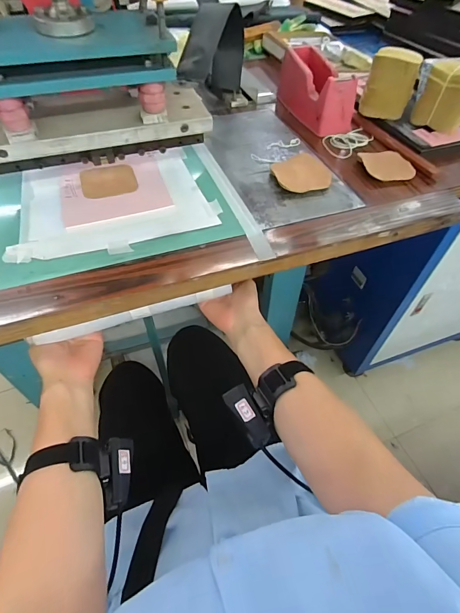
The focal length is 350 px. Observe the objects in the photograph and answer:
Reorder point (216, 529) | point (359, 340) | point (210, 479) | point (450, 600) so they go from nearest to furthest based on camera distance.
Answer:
1. point (450, 600)
2. point (216, 529)
3. point (210, 479)
4. point (359, 340)

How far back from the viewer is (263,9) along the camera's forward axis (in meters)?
0.969

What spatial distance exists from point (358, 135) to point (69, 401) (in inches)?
25.87

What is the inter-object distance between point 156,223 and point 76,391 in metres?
0.242

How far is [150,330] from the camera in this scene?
805 millimetres

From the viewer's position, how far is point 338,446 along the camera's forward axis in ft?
1.120

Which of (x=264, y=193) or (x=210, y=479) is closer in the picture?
(x=210, y=479)

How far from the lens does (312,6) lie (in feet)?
3.440

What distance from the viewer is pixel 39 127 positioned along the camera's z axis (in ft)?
1.425

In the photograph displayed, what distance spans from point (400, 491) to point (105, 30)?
1.832 feet

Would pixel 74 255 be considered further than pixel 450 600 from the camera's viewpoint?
Yes

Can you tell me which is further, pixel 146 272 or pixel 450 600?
pixel 146 272

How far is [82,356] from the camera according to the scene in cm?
44.9

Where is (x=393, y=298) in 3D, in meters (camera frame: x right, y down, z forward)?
(0.419, -0.020, 0.909)

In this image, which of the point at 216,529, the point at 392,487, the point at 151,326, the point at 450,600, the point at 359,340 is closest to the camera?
the point at 450,600

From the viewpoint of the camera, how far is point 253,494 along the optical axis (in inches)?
16.98

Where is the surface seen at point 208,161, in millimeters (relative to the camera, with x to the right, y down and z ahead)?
(-37, -246, 599)

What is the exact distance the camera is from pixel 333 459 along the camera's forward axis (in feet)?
1.124

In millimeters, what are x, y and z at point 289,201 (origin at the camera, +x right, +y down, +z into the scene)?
(91, -160, 538)

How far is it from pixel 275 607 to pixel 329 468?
0.140 metres

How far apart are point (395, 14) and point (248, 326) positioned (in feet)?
3.401

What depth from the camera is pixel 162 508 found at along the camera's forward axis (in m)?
0.456

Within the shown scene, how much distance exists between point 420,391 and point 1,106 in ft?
4.465
